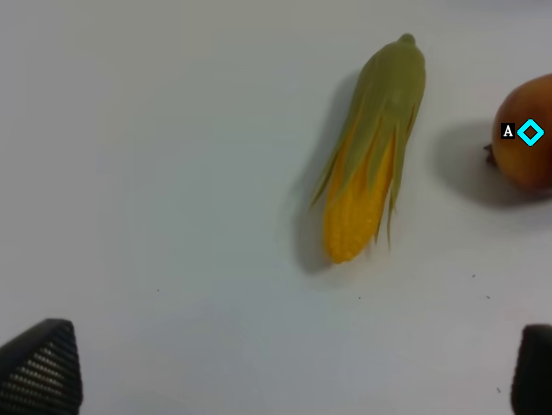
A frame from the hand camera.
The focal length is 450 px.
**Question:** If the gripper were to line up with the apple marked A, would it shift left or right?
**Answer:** right

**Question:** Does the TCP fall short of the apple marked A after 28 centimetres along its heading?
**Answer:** No

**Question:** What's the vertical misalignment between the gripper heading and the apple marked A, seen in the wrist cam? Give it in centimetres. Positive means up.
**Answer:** 0.7

